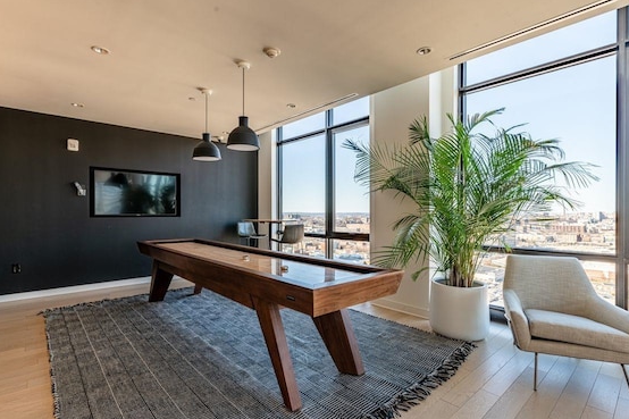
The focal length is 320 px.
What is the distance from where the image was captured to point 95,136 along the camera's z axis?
4813mm

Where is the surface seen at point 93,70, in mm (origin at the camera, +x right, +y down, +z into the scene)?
(-2148, -1343, 3110)

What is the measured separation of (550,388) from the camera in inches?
88.6

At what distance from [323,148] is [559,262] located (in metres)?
3.68

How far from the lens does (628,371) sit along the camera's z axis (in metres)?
2.51

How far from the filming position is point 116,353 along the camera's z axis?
2643 mm

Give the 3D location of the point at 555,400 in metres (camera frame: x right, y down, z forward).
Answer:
(1.56, 1.24, 2.12)

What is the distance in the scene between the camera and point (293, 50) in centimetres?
276

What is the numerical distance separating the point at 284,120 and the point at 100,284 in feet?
12.3

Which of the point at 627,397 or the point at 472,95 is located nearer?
the point at 627,397

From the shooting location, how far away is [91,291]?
4642 millimetres

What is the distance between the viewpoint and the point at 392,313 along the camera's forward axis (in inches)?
149

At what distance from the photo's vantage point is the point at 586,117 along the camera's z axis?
313 cm

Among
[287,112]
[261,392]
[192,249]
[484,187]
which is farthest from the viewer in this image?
[287,112]

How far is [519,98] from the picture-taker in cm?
352

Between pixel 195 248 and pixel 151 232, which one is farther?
pixel 151 232

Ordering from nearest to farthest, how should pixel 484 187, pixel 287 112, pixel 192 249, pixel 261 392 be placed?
pixel 261 392 → pixel 484 187 → pixel 192 249 → pixel 287 112

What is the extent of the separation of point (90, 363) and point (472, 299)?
10.7 feet

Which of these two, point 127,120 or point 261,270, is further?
point 127,120

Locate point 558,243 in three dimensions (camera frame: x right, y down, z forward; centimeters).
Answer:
(237, 34, 324)

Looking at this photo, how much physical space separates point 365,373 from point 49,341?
9.30 ft

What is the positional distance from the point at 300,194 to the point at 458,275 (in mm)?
3408

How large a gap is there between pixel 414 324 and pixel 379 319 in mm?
364
